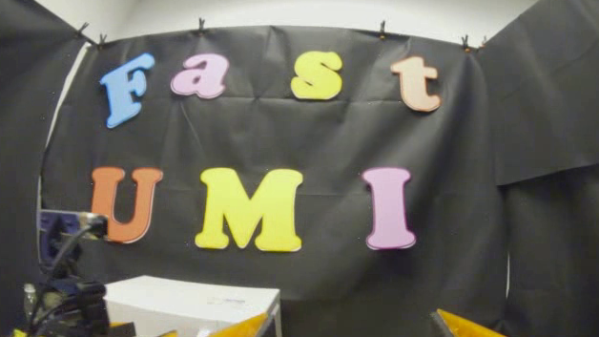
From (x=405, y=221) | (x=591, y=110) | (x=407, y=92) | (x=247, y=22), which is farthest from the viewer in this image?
(x=247, y=22)

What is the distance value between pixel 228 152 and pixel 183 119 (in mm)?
253

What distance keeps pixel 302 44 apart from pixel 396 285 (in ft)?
3.719

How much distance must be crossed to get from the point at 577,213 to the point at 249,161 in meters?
1.078

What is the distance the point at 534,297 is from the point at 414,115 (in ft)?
2.795

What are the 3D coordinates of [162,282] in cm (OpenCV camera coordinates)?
(-41.9, 36.6, 79.1)

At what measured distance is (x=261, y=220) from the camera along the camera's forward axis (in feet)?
3.333

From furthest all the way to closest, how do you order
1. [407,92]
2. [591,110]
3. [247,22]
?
1. [247,22]
2. [407,92]
3. [591,110]

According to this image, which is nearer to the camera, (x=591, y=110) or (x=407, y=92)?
(x=591, y=110)

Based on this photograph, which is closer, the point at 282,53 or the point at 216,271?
the point at 216,271

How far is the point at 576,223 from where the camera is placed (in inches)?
22.86

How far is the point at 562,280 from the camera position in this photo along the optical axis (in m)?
0.582

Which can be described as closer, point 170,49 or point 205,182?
point 205,182

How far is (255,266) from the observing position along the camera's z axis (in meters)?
0.964

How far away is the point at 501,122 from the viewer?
96.6cm

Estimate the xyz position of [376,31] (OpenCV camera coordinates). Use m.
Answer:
(0.322, -0.710, 1.235)

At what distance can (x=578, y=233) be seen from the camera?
567 mm

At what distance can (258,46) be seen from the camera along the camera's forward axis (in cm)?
122.9

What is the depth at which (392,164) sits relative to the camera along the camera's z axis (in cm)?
102.7

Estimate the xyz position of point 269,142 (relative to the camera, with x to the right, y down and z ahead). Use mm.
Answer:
(-110, -106, 1102)

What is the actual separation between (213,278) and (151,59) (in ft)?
3.539

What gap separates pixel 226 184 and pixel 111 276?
1.954ft

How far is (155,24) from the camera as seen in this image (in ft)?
5.421
